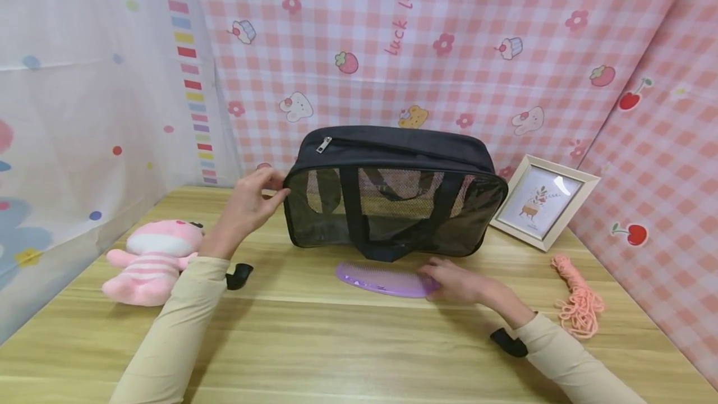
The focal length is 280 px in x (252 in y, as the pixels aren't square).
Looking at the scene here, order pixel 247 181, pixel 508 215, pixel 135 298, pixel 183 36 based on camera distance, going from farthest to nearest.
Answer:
1. pixel 508 215
2. pixel 183 36
3. pixel 135 298
4. pixel 247 181

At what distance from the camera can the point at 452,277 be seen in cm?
43.9

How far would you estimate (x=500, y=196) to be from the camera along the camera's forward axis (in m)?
0.44

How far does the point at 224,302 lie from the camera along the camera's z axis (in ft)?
1.54

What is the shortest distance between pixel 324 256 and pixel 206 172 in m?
0.43

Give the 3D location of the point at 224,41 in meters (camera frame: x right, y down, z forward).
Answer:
(-0.262, -0.340, 0.535)

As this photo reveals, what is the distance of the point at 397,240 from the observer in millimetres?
532

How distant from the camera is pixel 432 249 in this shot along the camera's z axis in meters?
0.59

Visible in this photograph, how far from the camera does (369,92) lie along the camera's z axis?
586 millimetres

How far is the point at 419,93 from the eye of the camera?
590 millimetres

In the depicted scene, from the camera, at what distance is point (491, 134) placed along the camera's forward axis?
63.4cm

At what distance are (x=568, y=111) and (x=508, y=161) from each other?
0.16 metres

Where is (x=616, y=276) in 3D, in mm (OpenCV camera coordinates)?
(497, 161, 548)

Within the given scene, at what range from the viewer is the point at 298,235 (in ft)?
1.79

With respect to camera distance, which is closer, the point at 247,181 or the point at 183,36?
the point at 247,181

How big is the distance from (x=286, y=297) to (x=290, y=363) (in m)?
0.11

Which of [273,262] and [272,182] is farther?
[273,262]

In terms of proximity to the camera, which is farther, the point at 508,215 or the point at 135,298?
the point at 508,215

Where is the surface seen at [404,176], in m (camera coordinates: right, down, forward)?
(0.108, -0.072, 0.702)

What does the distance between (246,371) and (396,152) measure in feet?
1.35

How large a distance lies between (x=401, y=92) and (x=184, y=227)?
20.47 inches

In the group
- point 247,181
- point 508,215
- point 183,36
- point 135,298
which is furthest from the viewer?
point 508,215

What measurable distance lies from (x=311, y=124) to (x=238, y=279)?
40.5 cm
